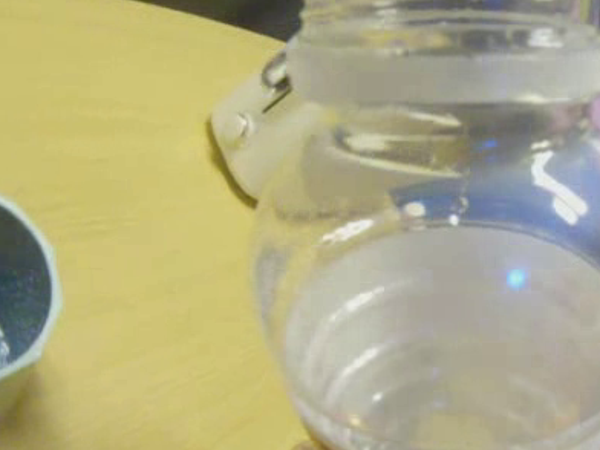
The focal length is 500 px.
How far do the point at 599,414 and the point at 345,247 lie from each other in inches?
1.76

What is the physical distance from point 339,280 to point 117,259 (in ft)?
1.01

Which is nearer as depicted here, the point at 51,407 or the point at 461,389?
the point at 461,389

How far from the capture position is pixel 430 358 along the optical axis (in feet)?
0.19

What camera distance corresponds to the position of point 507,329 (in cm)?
5.4

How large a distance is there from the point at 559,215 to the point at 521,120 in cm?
1.4

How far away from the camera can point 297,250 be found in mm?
68

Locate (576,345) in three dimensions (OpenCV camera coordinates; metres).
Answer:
(0.034, 0.017, 0.054)

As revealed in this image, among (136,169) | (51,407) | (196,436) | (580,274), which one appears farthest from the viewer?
(136,169)

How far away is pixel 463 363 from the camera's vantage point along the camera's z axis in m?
0.06

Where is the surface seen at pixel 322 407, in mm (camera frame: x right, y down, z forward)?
(2, 29, 66)

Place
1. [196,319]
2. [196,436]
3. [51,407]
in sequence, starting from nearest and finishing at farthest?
[51,407]
[196,436]
[196,319]

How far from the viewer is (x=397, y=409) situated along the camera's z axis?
60 millimetres

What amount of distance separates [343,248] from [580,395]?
0.04 m

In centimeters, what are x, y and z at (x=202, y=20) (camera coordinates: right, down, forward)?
(-16.8, -34.6, 68.8)

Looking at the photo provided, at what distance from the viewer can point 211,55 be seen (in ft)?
2.07

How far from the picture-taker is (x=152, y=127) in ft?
1.51

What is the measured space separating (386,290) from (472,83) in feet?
0.10

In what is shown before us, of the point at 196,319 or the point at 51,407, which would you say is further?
the point at 196,319

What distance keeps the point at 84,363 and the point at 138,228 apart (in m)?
0.13

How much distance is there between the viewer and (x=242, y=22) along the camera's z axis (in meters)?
0.90

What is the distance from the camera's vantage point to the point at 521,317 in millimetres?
54

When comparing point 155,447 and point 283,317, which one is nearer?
point 283,317
